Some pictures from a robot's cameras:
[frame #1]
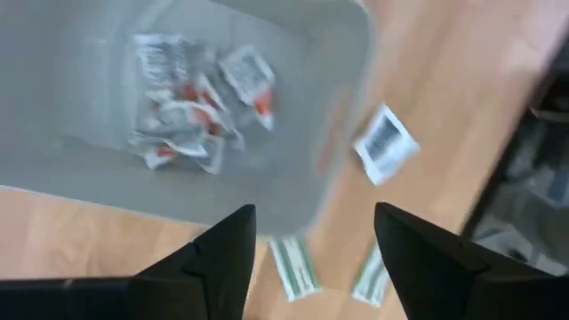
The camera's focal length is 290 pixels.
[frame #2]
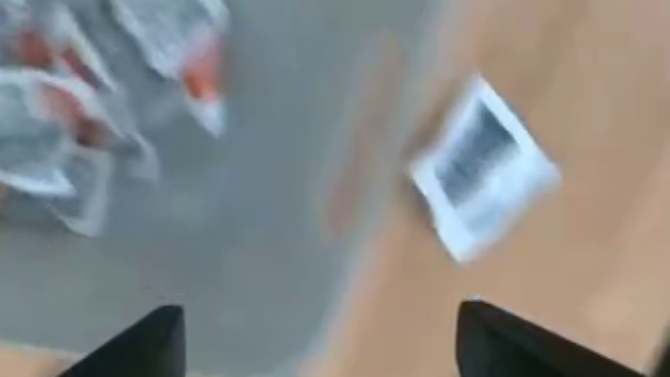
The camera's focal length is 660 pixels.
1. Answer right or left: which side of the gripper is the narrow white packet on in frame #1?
right
